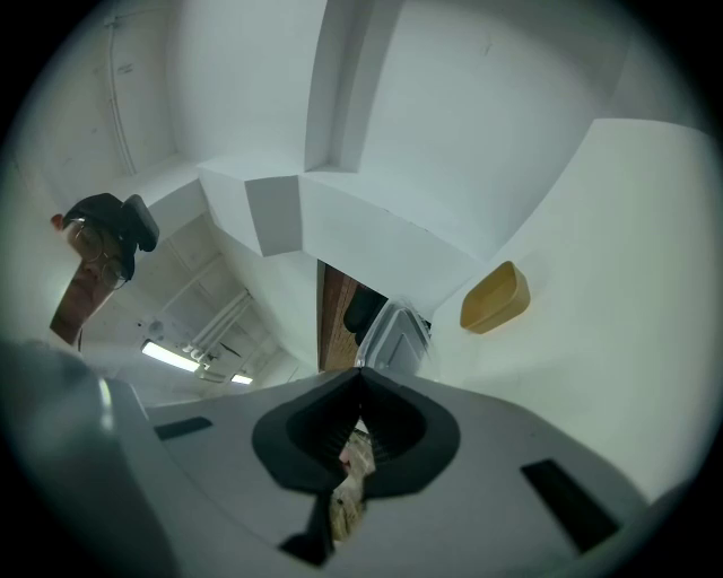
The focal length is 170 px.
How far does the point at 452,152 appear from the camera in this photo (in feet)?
1.40

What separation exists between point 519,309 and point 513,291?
6.1 centimetres

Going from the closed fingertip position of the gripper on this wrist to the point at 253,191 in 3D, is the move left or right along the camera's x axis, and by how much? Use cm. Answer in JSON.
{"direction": "left", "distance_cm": 39.6}

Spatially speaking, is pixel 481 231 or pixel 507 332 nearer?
pixel 507 332

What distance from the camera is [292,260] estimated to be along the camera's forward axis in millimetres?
1122

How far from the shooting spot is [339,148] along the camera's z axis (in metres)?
0.58

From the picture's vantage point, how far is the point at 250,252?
139.9 centimetres

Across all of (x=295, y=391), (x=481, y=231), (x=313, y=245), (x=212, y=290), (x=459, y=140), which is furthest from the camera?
(x=212, y=290)

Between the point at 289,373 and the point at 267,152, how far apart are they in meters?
5.38

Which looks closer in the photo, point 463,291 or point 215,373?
point 463,291

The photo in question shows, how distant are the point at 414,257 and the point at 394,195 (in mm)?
238

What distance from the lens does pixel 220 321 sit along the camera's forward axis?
6.617ft

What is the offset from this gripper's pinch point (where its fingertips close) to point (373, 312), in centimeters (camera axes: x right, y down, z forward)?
(8.1, 10.6, 92.9)

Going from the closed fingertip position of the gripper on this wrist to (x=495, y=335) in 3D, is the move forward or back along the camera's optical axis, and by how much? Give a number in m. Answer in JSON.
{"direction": "forward", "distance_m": 0.174}

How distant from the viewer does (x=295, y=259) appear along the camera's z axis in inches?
42.88

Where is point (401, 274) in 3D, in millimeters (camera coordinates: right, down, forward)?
(159, -45, 661)

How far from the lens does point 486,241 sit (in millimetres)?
545

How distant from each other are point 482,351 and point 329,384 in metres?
0.34

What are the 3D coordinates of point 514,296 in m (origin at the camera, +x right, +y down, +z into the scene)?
(0.258, 0.017, 0.230)

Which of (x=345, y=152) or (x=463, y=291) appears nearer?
(x=463, y=291)

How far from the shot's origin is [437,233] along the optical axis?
0.49 meters

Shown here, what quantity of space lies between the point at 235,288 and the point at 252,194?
2544mm

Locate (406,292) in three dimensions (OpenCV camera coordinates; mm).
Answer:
(193, 29, 721)

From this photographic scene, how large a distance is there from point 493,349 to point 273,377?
18.181ft

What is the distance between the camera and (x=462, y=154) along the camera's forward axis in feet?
1.36

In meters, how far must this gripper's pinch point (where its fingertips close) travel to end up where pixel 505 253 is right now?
0.49

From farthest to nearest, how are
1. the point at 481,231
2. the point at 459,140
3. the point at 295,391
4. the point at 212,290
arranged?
the point at 212,290
the point at 481,231
the point at 459,140
the point at 295,391
